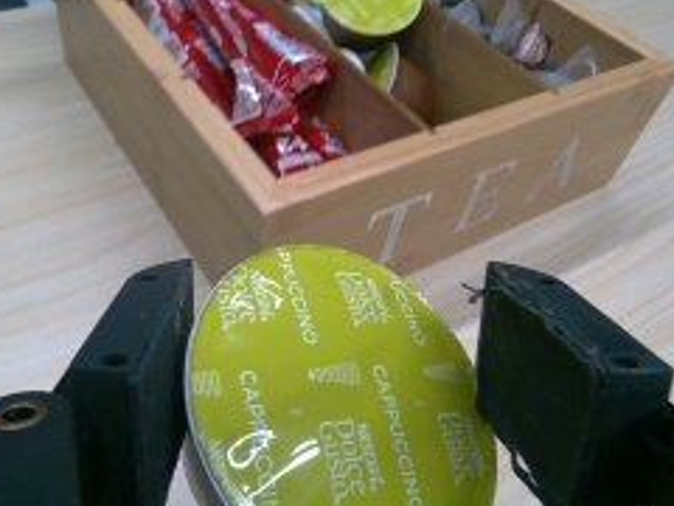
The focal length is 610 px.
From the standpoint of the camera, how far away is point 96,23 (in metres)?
0.28

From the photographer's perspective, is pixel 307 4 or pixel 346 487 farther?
pixel 307 4

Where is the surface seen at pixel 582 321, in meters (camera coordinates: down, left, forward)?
(0.009, -0.033, 0.084)

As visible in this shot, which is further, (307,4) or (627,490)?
(307,4)

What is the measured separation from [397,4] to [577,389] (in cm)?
26.4

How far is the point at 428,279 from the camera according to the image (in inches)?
11.24

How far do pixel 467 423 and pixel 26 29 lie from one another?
0.40 m

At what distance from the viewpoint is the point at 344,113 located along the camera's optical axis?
0.27 meters

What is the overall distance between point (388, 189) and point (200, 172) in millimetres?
71

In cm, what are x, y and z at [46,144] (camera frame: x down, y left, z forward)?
(-5.7, 15.2, 30.9)

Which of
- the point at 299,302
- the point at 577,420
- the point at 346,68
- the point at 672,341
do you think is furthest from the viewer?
the point at 672,341

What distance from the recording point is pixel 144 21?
0.880 ft

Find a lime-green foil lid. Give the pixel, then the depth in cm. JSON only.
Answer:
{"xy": [338, 409], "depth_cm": 8.9}

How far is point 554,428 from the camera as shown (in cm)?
8.1

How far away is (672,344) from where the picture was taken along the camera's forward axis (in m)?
0.28

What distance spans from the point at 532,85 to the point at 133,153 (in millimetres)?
188

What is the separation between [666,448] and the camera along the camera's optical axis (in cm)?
7.3

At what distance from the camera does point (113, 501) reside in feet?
0.23
